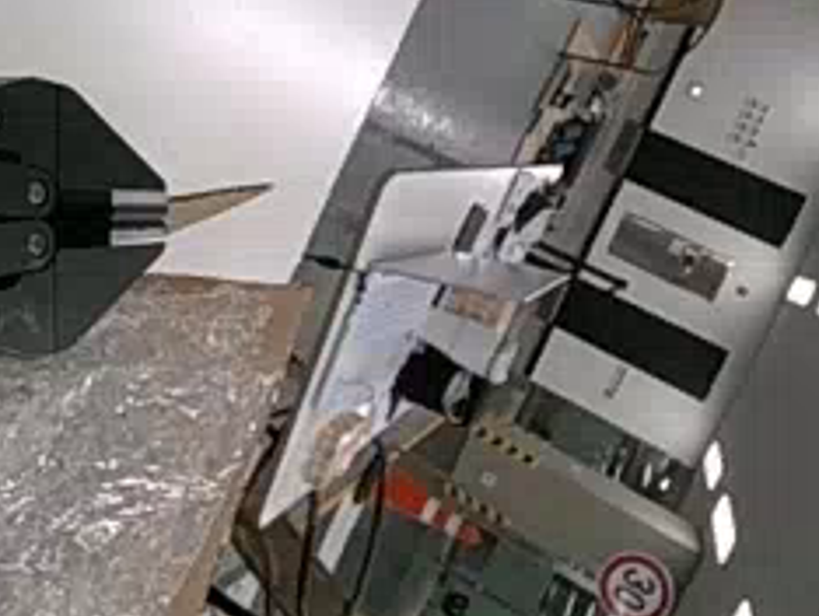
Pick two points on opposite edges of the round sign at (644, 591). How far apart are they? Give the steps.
True size ≈ 44.5 cm
Edges: (600, 591), (673, 591)
Size in pixels = 673 - 600 = 73 px
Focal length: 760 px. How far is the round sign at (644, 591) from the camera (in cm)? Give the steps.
Distance from the camera = focal length × true size / size in pixels = 760 × 44.5 / 73 = 463.3 cm
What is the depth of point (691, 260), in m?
10.49
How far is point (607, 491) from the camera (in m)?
8.14
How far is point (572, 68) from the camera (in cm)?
497.2
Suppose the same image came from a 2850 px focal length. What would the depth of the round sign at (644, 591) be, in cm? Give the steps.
Distance from the camera = focal length × true size / size in pixels = 2850 × 44.5 / 73 = 1737.3 cm
